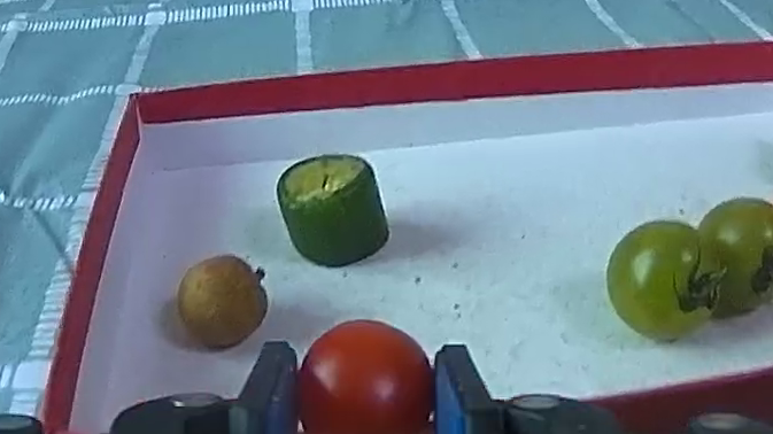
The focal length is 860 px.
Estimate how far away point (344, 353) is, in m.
0.14
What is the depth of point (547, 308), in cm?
25.7
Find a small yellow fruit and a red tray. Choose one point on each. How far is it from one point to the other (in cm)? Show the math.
Small yellow fruit: pixel (218, 291), depth ≈ 23.7 cm
Red tray: pixel (511, 171), depth ≈ 33.1 cm
Gap in the image plane ≈ 10.3 cm
Depth gap = 33.1 - 23.7 = 9.4 cm
Distance = sqrt(gap in the image plane^2 + depth gap^2) = sqrt(10.3^2 + 9.4^2) = 13.9 cm
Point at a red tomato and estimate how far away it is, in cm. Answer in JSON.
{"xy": [365, 379], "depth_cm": 14.1}
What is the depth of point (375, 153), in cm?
34.7
